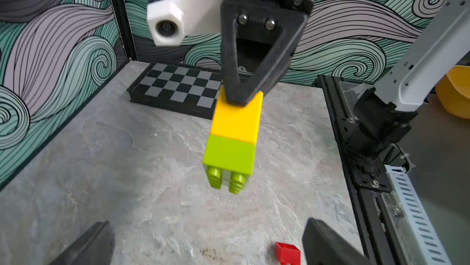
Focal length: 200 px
- In the wrist-mounted camera's picture, how far above or below the tool's aim does the partly built giraffe appear?
- 14 mm up
- The partly built giraffe is on the left or the right of the end effector?
- right
- how far is the partly built giraffe in front of gripper along the direction its pointing
- 60 mm
